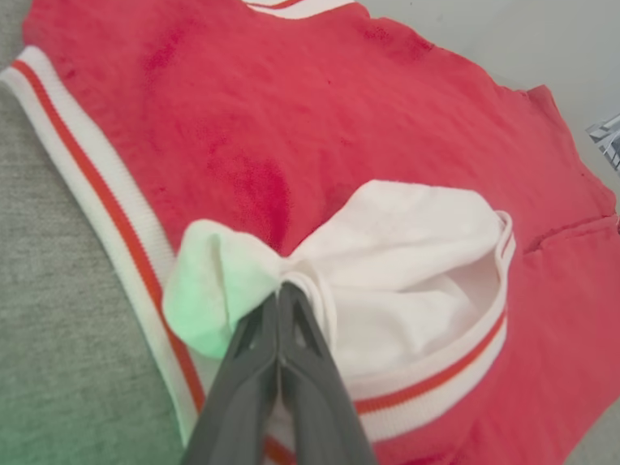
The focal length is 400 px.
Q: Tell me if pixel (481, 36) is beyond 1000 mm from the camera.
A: no
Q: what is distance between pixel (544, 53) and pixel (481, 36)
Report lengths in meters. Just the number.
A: 0.192
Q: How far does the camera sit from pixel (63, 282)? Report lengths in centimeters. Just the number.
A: 9.5
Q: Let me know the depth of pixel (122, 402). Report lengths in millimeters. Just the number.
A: 90
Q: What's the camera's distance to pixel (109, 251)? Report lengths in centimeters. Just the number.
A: 10.4
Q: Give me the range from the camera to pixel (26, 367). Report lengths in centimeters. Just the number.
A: 8.2
